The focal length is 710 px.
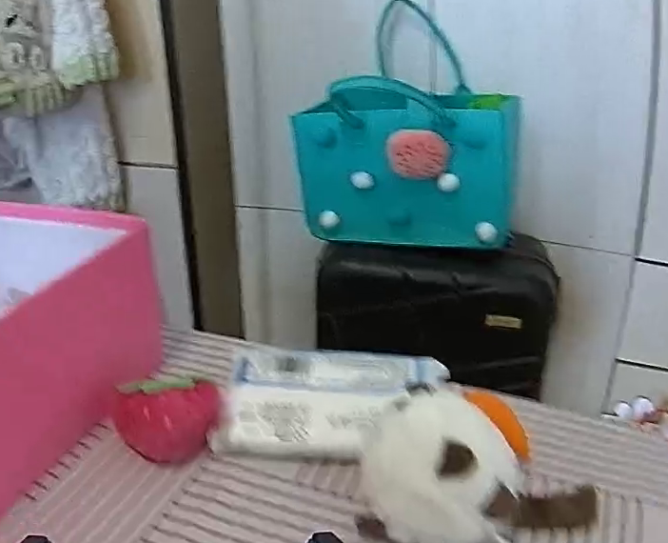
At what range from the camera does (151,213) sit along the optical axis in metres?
1.407

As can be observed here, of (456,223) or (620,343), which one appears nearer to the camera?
(456,223)

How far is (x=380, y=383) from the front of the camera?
16.79 inches

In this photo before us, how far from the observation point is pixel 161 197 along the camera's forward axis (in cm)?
138.1

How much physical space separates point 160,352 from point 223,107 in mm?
862

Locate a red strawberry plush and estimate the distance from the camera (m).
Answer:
(167,417), 0.370 m

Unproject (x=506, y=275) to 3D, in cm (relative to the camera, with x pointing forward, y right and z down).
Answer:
(94.1, 23.3, 0.0)

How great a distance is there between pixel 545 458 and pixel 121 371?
0.869ft

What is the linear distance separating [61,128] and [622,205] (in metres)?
0.996

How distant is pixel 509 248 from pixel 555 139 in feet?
0.623

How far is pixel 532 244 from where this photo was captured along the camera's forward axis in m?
1.043

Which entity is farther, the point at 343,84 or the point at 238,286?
the point at 238,286

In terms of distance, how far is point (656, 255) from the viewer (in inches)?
41.40

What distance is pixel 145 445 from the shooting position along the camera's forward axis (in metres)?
0.374

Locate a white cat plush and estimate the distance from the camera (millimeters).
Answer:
(434, 484), 294 millimeters

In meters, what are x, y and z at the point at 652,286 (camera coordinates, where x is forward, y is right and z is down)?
(1.073, 0.519, 0.005)

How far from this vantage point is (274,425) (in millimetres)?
389

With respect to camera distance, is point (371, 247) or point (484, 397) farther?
point (371, 247)

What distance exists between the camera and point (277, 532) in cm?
33.5
